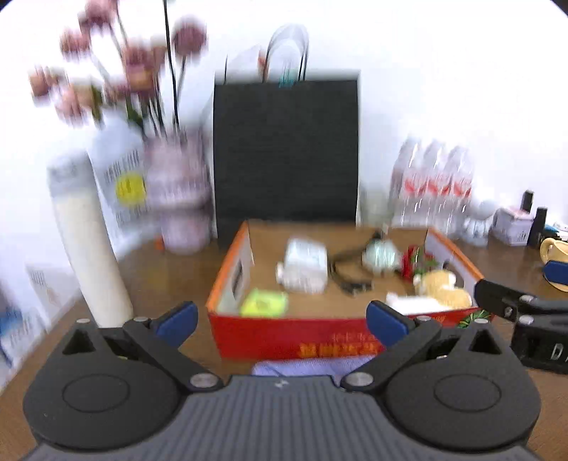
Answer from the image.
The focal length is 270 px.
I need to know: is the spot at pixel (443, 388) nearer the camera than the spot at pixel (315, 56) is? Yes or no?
yes
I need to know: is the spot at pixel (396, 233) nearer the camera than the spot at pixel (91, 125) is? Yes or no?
yes
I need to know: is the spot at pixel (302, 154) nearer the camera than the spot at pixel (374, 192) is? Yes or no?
yes
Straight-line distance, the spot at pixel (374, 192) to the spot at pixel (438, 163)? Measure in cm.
16.3 cm
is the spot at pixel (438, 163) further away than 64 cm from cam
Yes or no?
no
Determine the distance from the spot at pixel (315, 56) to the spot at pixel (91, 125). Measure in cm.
56.5 cm
